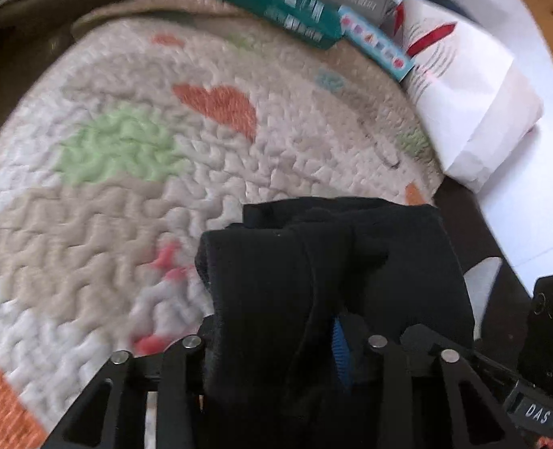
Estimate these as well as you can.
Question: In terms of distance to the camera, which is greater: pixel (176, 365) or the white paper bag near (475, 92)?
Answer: the white paper bag near (475, 92)

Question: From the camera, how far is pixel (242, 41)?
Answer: 308 millimetres

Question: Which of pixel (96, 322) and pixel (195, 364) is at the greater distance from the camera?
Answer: pixel (96, 322)

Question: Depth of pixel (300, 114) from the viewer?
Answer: 291 millimetres

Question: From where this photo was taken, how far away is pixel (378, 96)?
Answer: 424 millimetres

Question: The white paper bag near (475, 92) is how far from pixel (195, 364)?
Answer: 587 millimetres

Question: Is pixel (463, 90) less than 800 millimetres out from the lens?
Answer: yes

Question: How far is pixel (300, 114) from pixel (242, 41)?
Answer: 171 millimetres

